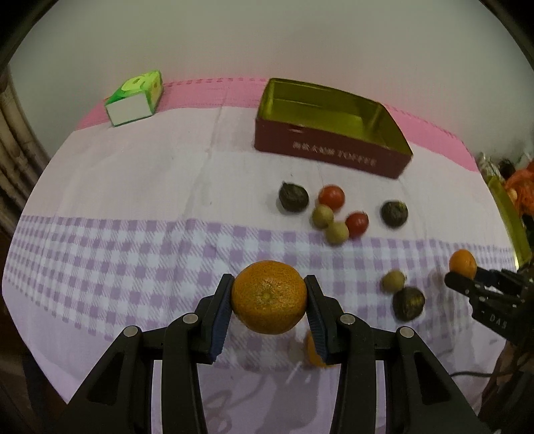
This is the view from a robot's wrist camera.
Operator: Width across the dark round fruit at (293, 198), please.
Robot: 0.032m.
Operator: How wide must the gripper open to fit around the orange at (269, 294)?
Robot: 0.038m.
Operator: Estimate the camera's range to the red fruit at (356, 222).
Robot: 0.196m.
